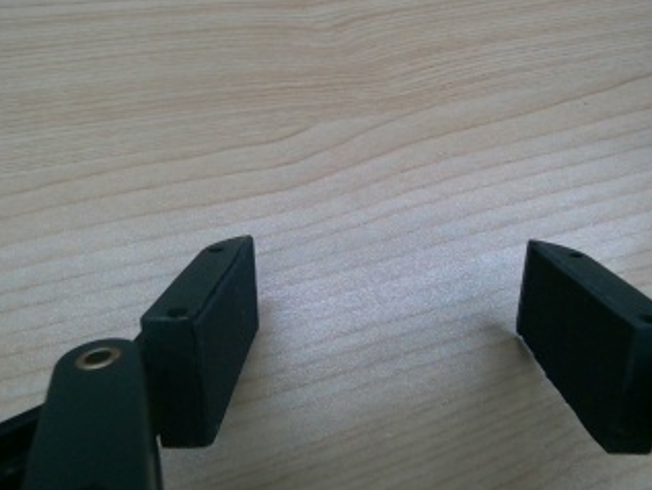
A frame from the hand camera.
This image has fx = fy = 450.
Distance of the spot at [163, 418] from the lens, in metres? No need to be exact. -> 0.07 m, roughly.
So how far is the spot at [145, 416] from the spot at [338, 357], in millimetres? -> About 58 mm apart.
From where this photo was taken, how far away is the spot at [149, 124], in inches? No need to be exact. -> Close to 6 in.
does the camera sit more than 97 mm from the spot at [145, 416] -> Nope
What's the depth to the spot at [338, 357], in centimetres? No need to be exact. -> Looks like 11 cm.
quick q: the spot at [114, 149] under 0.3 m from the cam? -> Yep
